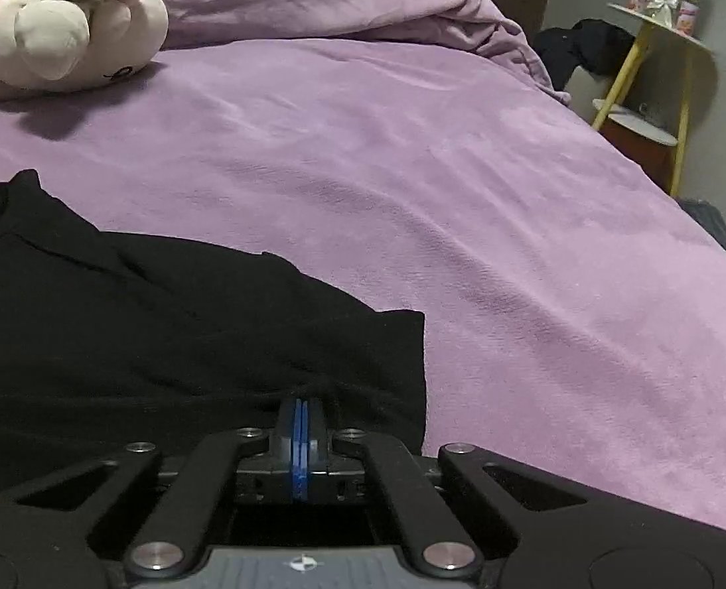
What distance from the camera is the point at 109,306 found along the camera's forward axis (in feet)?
0.541

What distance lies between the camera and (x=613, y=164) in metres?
0.415

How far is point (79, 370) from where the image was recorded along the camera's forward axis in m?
0.142

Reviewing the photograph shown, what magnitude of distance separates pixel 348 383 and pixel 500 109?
398 mm

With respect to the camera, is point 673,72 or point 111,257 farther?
point 673,72

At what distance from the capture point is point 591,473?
153mm

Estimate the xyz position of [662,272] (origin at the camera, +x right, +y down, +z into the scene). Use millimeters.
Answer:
(188, -14, 268)

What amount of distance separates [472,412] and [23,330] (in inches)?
6.47

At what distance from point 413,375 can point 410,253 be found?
0.256 ft

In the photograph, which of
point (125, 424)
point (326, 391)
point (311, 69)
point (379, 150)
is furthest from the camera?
point (311, 69)

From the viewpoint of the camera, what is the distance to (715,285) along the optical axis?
0.271m

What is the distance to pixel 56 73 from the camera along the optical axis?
291 mm

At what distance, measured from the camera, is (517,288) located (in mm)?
221

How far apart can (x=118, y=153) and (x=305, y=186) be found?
136mm

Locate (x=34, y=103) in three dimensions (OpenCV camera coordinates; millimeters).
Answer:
(-287, -174, 345)

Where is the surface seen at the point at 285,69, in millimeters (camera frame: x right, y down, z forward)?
(-76, -234, 472)

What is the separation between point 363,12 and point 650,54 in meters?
1.692

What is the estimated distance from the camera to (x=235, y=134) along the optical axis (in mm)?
327

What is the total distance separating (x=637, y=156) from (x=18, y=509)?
2.037 m

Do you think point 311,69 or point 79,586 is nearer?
point 79,586

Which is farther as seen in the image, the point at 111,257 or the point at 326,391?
the point at 111,257

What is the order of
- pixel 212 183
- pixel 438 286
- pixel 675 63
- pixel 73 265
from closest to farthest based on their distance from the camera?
pixel 73 265 → pixel 438 286 → pixel 212 183 → pixel 675 63

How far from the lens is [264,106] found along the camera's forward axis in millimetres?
372
